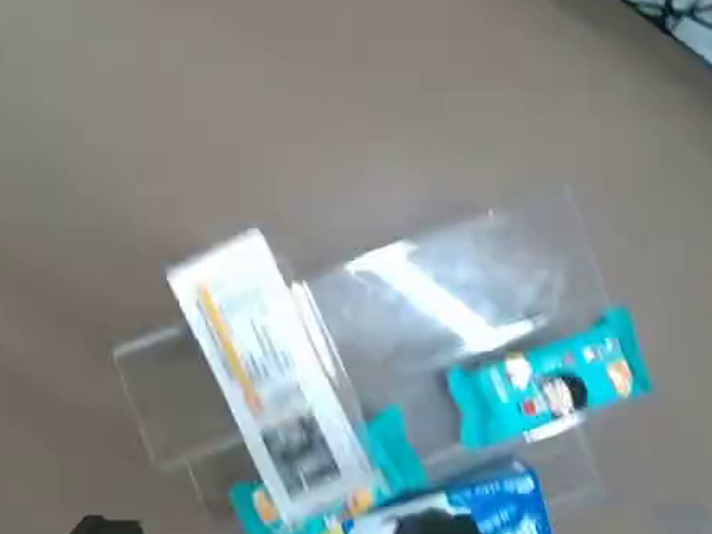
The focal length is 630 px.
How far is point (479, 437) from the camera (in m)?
0.41
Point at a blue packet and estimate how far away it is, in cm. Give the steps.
Position in the image: (591, 369)
Opposite edges: (460, 408), (637, 348)
Apparent span = √((637 - 460)² + (408 - 348)²) = 187 px
Real span ≈ 11.8 cm
Distance = focal length × real span / apparent span = 630 × 11.8 / 187 = 39.8 cm
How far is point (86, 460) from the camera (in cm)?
52.8
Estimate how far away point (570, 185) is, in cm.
51.0
